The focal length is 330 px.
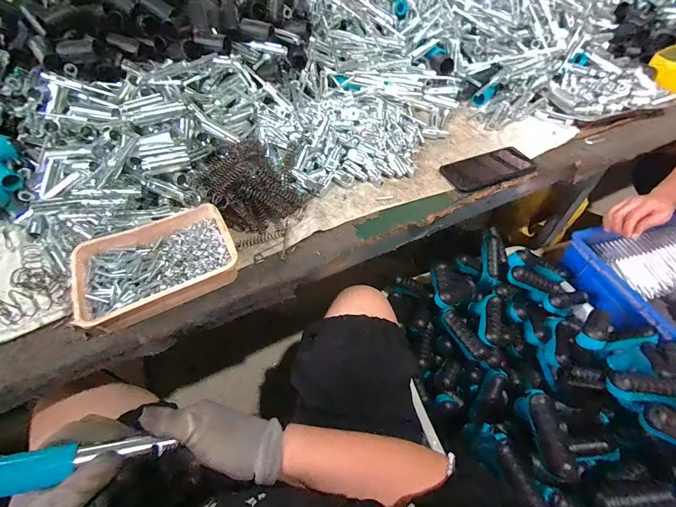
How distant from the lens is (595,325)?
559 millimetres

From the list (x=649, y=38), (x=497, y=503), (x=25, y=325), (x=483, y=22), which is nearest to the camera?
(x=497, y=503)

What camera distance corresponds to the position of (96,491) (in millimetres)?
279

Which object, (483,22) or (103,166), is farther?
(483,22)

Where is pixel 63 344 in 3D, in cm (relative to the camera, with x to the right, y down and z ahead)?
(-35.5, 11.8, 42.9)

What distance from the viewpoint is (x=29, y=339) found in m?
0.430

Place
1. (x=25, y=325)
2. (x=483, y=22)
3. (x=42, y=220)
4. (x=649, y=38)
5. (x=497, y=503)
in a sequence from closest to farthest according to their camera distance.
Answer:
(x=497, y=503) < (x=25, y=325) < (x=42, y=220) < (x=483, y=22) < (x=649, y=38)

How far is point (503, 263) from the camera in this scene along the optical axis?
0.758 m

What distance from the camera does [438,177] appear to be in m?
0.604

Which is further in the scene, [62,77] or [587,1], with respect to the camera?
[587,1]

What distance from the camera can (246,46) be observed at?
672 mm

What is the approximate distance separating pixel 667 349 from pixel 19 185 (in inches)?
45.72

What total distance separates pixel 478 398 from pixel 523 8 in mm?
807

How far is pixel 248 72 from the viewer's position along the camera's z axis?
66.6cm

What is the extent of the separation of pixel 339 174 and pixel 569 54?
0.623 m

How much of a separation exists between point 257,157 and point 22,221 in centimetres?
39.5

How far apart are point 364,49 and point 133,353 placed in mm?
738

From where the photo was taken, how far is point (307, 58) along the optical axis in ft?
2.349

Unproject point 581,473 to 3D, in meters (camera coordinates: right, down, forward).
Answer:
(0.392, 0.354, 0.534)

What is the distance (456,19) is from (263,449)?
35.53 inches

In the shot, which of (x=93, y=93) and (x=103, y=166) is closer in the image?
(x=103, y=166)

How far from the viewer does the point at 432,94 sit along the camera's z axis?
0.745 m

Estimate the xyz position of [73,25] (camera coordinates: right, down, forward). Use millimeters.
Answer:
(-484, -417, 607)
